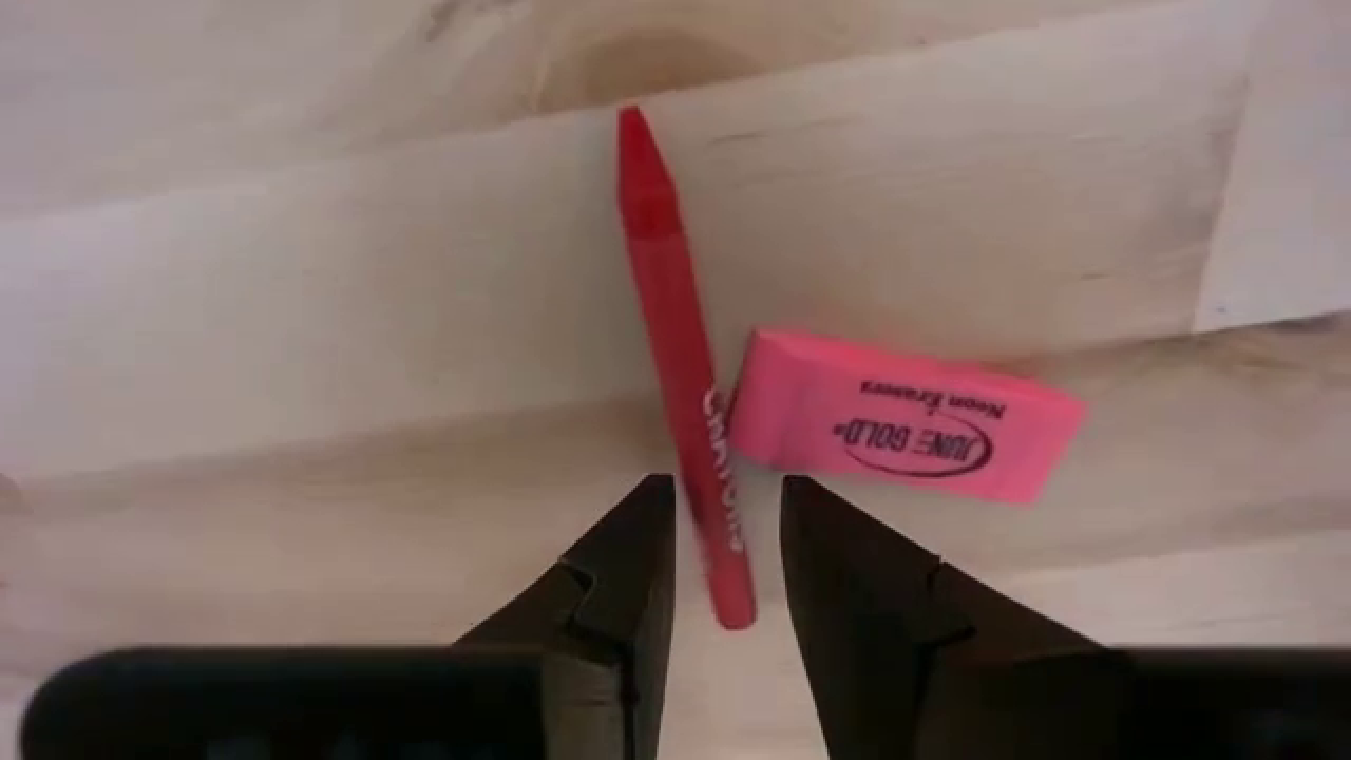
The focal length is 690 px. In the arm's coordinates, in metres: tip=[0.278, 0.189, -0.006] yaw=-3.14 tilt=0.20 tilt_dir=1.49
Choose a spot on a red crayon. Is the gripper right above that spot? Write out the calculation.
Red crayon: at (691, 412)
Where the gripper would land: (735, 501)
Error right in the picture ≈ -0.007 m
Error up in the picture ≈ 0.018 m
Picture right, in the arm's axes = (cos(yaw), sin(yaw)) = (cos(-3.14), sin(-3.14)) = (-1.000, -0.002)
Picture up, in the arm's axes = (-sin(yaw), cos(yaw)) = (0.002, -1.000)
Move = error right * picture right + error up * picture up = -0.007 * (-1.000, -0.002) + 0.018 * (0.002, -1.000) = (0.007, -0.018) m
Target = tip + move = (0.278, 0.189) + (0.007, -0.018) = (0.285, 0.171) m
Length of the move = sqrt(0.007^2 + (-0.018)^2) = 0.019 m
Lined up (within 0.02 m)? 0.019 < 0.02, so yes
